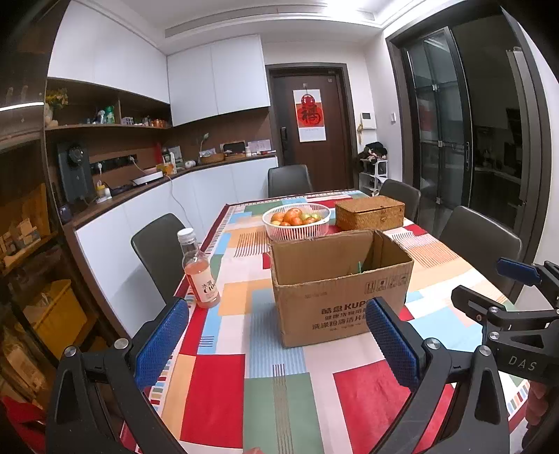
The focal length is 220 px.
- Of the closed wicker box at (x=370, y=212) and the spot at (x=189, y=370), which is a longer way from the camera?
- the closed wicker box at (x=370, y=212)
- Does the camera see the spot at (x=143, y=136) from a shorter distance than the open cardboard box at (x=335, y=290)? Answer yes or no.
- no
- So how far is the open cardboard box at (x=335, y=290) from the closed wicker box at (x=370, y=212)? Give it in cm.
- approximately 48.7 centimeters
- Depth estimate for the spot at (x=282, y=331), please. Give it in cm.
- approximately 33.3 centimeters
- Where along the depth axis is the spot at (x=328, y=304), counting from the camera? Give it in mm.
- approximately 310 millimeters
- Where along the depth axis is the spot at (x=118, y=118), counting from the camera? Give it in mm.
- approximately 1047 millimeters
